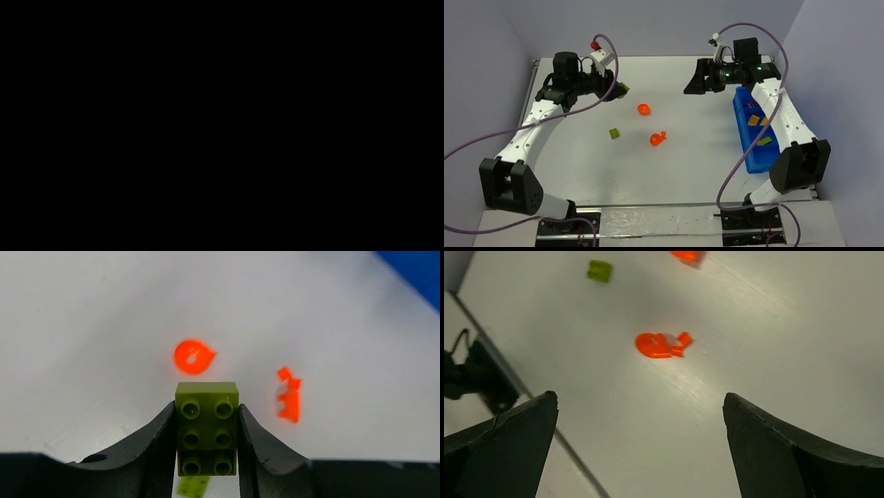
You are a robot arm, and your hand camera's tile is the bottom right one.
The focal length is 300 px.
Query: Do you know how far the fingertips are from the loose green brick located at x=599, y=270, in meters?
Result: ~0.380 meters
